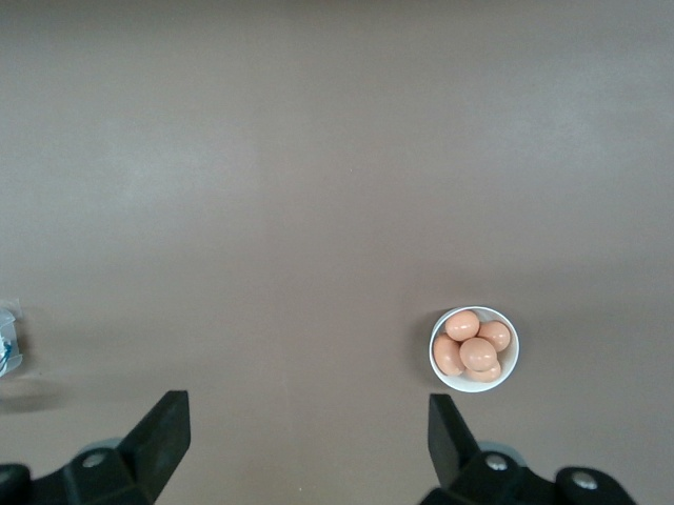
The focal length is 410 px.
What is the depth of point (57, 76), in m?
0.549
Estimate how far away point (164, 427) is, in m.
0.129
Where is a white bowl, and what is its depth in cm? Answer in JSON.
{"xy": [464, 384], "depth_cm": 54.1}
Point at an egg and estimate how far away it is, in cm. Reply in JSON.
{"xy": [445, 349], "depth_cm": 54.0}
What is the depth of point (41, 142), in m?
0.561
